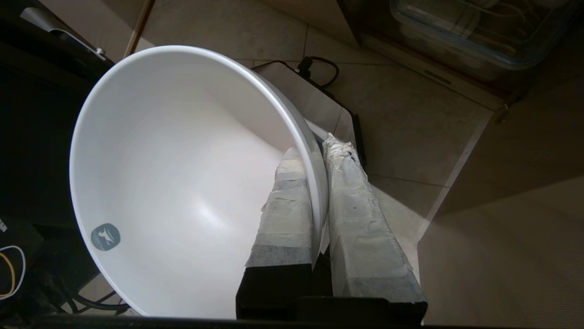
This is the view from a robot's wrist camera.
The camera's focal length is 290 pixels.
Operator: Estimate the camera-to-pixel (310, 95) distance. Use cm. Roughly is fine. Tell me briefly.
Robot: Roughly 73 cm.
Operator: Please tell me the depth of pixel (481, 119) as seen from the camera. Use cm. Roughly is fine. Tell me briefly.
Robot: 79 cm from the camera.
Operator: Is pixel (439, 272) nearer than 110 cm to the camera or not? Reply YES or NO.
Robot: YES
